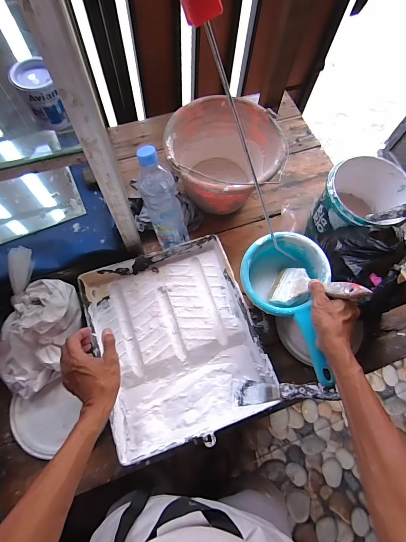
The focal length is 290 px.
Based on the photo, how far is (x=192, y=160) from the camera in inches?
28.85

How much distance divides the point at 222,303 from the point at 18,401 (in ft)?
1.419

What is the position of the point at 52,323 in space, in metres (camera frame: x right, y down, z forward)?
(-0.265, 0.092, 0.521)

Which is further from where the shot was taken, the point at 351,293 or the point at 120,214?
the point at 120,214

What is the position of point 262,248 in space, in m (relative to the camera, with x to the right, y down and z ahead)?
(0.109, -0.041, 0.540)

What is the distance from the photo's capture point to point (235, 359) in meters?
0.593

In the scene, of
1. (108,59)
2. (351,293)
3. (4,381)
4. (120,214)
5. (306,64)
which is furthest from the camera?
(306,64)

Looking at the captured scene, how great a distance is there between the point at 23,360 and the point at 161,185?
1.332 feet

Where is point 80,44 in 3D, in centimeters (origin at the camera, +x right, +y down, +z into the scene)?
(-31.6, -58.6, 76.3)

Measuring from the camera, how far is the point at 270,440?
48.71 inches

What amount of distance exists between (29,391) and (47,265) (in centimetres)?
24.3

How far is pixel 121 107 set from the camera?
0.929 meters

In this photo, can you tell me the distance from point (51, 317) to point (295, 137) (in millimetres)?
779

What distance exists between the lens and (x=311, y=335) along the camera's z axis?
1.518 feet

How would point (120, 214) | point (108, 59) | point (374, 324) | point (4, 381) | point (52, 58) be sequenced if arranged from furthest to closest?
point (108, 59) → point (374, 324) → point (4, 381) → point (120, 214) → point (52, 58)

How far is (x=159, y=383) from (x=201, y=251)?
28.0 cm

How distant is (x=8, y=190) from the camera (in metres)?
1.022

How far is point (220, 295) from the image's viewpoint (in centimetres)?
61.9

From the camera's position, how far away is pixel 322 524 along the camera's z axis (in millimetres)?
1131

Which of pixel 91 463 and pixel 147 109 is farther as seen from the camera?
pixel 147 109

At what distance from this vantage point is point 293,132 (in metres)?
0.854

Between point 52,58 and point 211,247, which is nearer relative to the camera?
point 52,58

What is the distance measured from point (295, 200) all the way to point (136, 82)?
2.006 feet
